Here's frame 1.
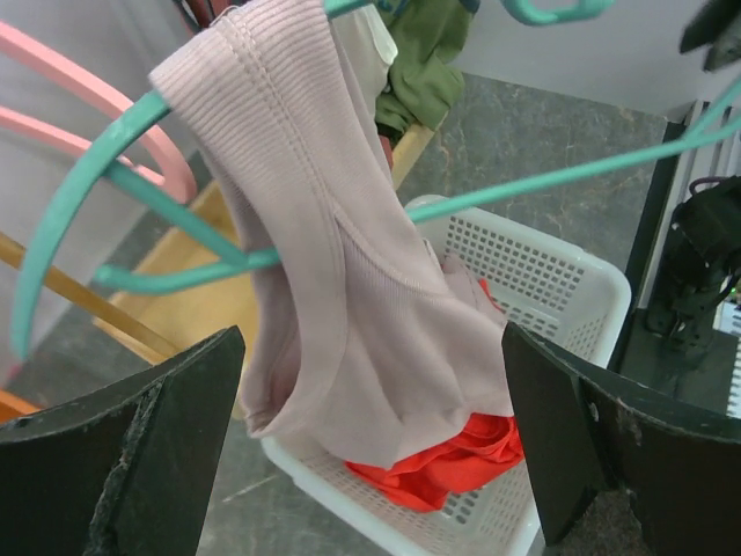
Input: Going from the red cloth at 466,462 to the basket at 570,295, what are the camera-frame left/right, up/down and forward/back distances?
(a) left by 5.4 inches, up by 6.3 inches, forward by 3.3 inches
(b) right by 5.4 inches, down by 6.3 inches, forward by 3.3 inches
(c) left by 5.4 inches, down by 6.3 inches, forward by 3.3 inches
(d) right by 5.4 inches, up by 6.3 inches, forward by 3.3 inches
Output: d
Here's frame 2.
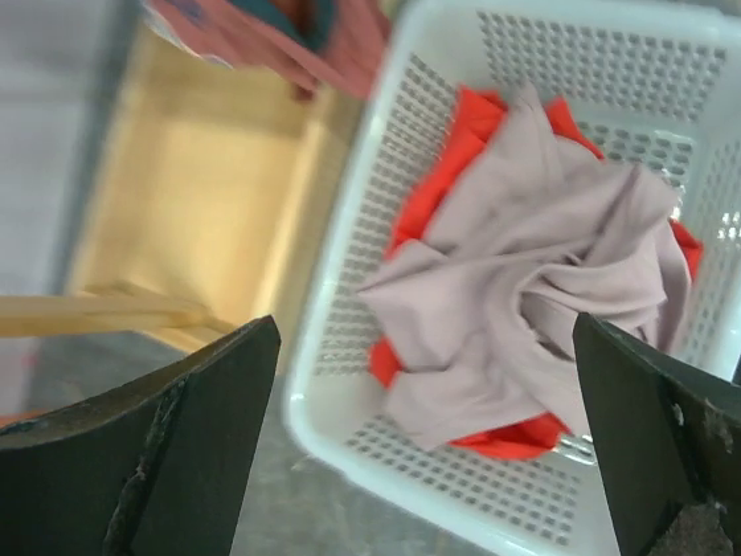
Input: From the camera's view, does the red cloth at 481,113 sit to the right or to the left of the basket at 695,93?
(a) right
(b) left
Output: b
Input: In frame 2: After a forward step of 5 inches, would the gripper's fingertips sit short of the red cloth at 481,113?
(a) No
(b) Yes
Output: b
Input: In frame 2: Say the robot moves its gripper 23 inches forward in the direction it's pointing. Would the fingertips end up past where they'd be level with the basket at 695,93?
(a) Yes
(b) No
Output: a
